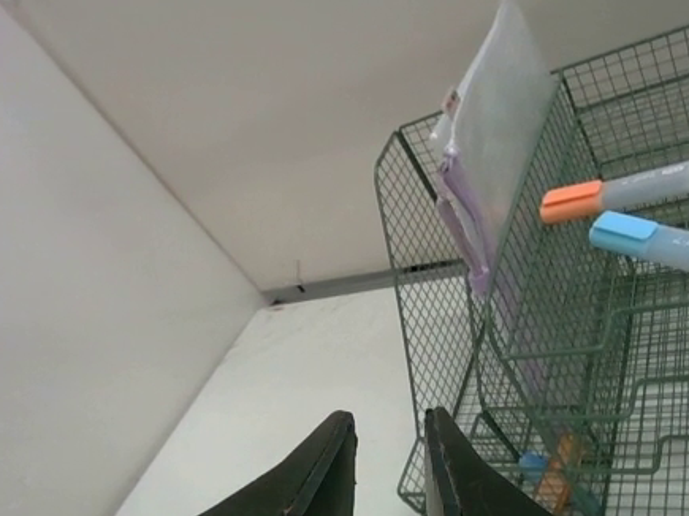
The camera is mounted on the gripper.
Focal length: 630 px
Q: In the left-right direction, how far is the blue-capped highlighter at pixel x=688, y=249 from the fingers? No need to be exact.
A: right 157mm
Q: tool tip to the orange-capped highlighter at pixel x=631, y=193, distance please
No need to be exact.
A: 305mm
Q: Robot self-check: advance 80mm in gripper direction; still short of the blue-capped highlighter at pixel x=688, y=249?
A: yep
